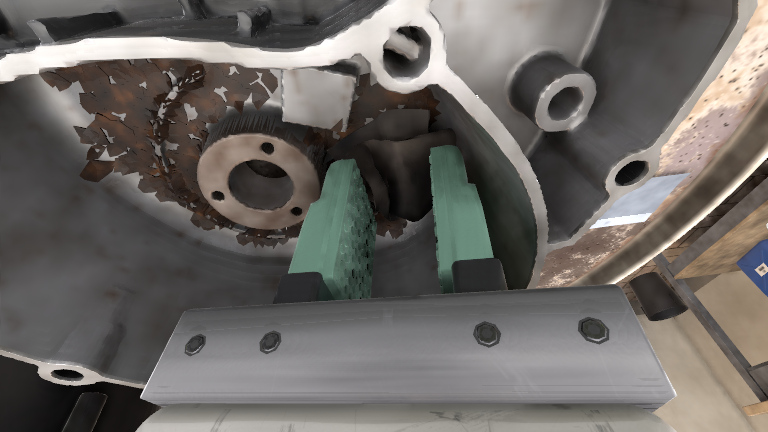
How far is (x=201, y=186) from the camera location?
5.11 inches

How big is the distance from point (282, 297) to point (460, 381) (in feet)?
0.15

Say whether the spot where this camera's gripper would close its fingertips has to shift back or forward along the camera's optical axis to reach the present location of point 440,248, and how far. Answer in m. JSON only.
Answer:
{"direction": "back", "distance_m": 0.047}

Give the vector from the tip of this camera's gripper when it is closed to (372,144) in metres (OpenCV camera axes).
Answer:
(-0.012, -0.021, 0.009)

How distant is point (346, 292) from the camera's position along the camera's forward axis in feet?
0.30

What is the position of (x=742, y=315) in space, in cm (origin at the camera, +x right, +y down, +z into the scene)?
(228.6, 63.5, 207.3)

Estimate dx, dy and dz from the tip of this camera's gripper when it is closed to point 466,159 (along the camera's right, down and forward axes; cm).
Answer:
(2.7, -1.3, 0.1)

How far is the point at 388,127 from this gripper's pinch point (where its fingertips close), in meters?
0.03

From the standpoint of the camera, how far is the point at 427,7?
50mm

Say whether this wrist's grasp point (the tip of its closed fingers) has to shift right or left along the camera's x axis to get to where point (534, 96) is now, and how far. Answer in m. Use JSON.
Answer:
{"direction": "right", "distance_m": 0.031}

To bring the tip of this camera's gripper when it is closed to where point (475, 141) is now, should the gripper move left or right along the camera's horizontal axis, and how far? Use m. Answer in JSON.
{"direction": "right", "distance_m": 0.023}

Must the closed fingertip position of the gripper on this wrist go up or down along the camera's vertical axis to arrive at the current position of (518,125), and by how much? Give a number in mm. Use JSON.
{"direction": "up", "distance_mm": 18}

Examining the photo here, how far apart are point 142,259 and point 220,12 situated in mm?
113

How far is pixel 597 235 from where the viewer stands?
0.801ft

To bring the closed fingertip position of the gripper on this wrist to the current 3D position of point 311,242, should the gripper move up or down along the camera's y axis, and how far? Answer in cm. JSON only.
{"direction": "down", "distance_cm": 1.8}

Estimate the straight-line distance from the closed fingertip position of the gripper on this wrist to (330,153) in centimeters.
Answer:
3.7

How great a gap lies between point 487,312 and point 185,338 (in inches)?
2.56

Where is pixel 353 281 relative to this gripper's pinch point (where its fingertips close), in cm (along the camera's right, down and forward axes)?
(-1.6, 3.1, -2.9)

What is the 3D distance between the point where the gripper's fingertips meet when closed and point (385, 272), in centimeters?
5.5

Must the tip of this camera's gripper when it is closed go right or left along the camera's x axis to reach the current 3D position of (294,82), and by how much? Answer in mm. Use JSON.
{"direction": "left", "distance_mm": 38}
